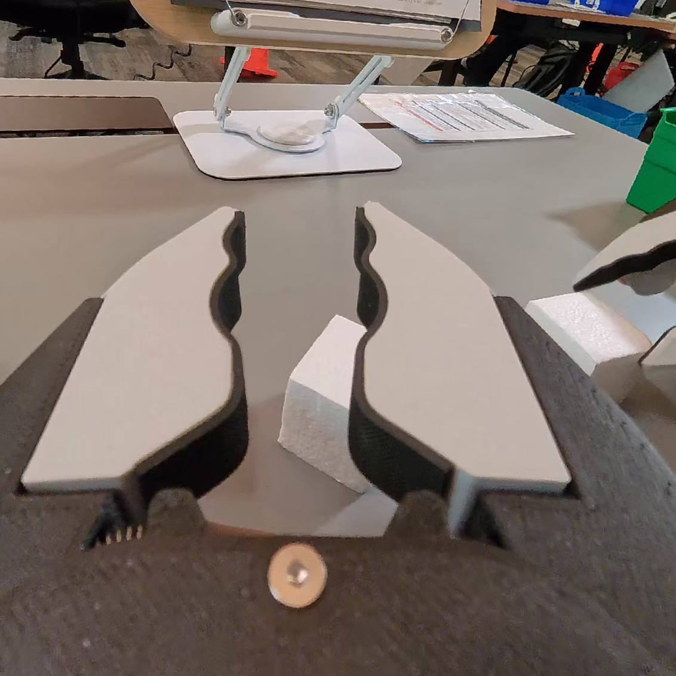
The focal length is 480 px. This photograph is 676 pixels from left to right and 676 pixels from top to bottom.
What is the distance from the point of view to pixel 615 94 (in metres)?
3.003

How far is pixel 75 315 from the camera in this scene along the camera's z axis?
0.087 meters

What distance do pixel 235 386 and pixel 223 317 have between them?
0.072 feet

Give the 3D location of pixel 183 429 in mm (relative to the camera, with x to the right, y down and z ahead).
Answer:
(-23, 12, 71)

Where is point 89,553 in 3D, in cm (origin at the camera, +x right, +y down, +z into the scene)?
(-2.7, 2.2, 5.5)

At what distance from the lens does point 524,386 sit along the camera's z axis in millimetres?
80

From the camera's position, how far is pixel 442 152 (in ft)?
1.836

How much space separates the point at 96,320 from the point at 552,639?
79 millimetres

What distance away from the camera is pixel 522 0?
6.989 ft

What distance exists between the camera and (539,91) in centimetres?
310.7

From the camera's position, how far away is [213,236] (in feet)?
0.352

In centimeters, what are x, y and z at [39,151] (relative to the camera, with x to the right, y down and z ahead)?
(-27.1, -16.9, 39.2)

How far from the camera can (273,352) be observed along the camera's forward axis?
11.18 inches

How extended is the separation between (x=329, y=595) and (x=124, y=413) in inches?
1.52

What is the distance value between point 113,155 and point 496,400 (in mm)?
446

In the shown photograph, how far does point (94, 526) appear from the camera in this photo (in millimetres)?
62
